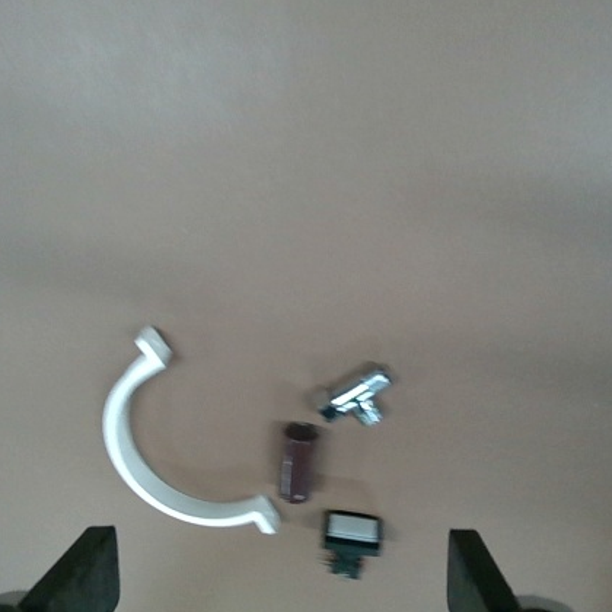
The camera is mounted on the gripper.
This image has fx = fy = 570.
What's the lateral misalignment of the white C-shaped clip @ (214, 515) relative to the jaws? Roughly is fine. Write numbers in words.
=> Left: eight centimetres
Would moving the gripper 20 centimetres in its pointing direction leave it still before the white C-shaped clip @ (214, 515)? (yes/no)
=> Yes
Determine how far the end effector tips are from the dark cylinder @ (302, 436). Roughly is fine. Write numbers in words.
=> Twenty-nine centimetres
